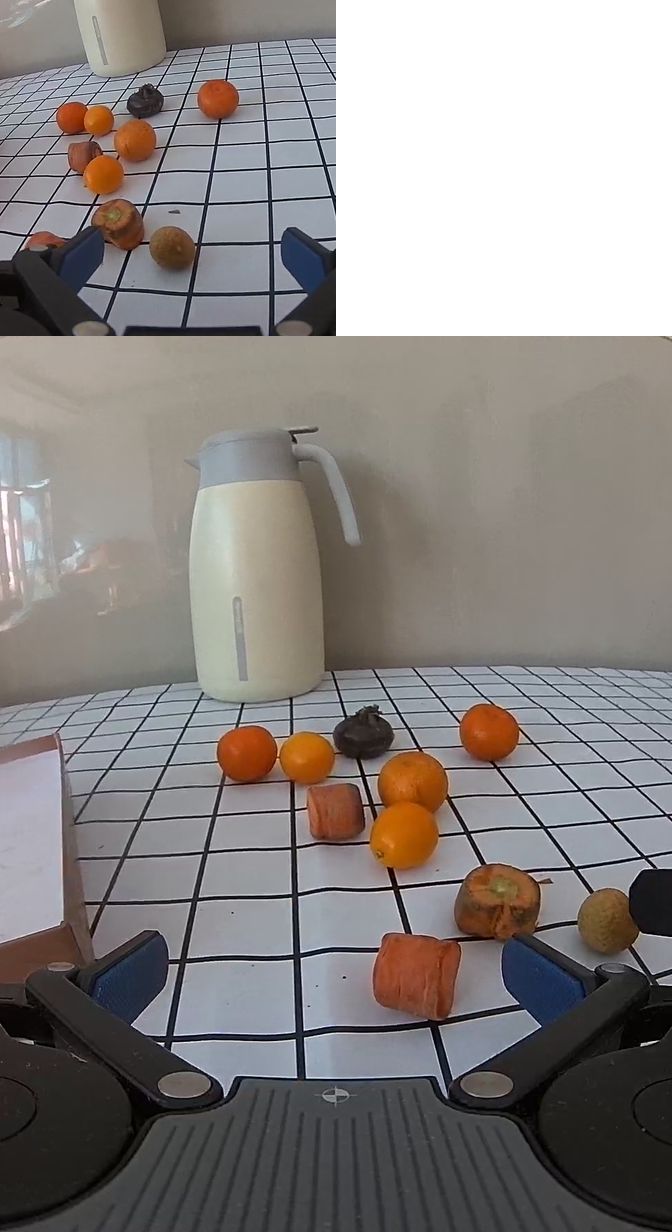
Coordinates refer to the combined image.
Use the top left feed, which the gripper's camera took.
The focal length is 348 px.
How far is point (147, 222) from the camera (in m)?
0.252
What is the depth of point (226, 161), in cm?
30.2
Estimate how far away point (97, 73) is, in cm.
55.3
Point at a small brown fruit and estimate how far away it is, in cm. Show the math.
Pixel: (172, 247)
Edges: (149, 248), (195, 248)
Size in pixels = 195 - 149 = 46 px
Actual size: about 2.8 cm
Depth = focal length * actual size / size in pixels = 348 * 2.8 / 46 = 21.2 cm
